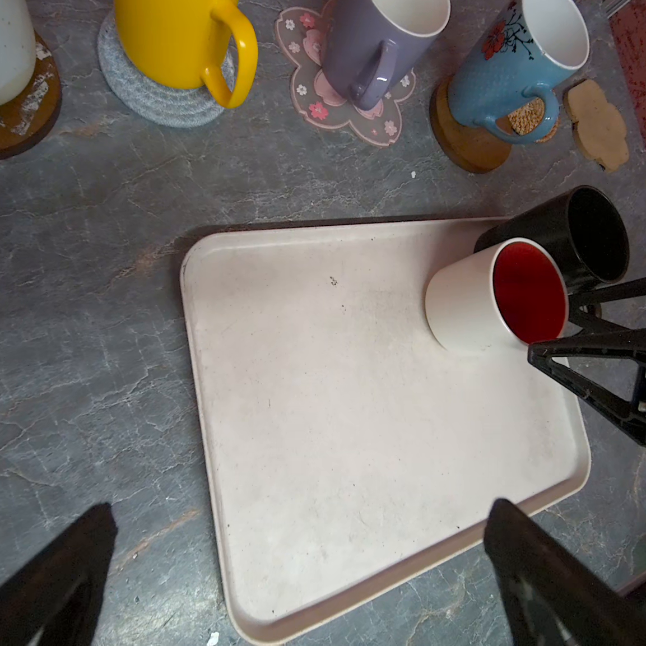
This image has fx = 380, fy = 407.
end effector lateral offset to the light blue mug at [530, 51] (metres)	right: 0.193
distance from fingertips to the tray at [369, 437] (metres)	0.233
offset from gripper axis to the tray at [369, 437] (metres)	right: 0.058 and down: 0.145
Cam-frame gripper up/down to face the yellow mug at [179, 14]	up
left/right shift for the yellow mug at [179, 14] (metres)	left: 0.074
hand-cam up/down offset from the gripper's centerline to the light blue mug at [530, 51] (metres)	up: 0.124
